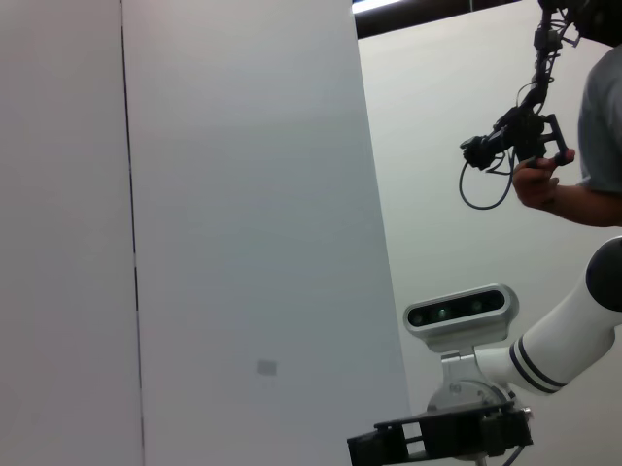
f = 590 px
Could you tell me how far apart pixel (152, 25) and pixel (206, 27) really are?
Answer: Estimated: 4.1 in.
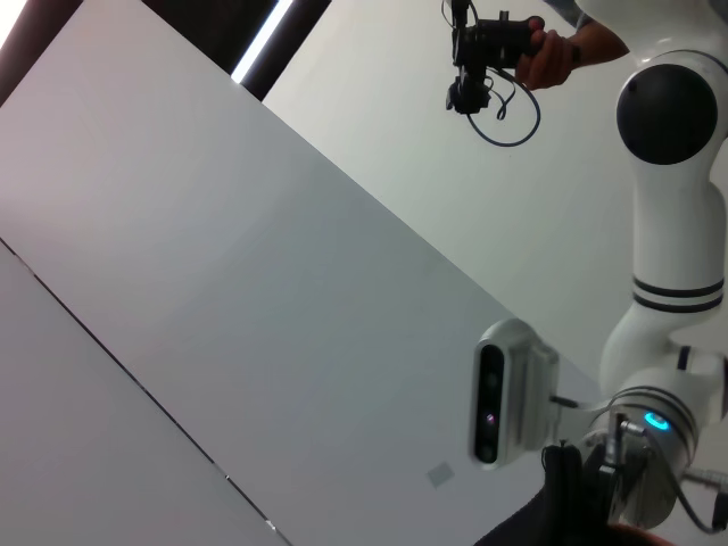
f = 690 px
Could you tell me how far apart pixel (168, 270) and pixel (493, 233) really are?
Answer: Estimated: 45.6 in.
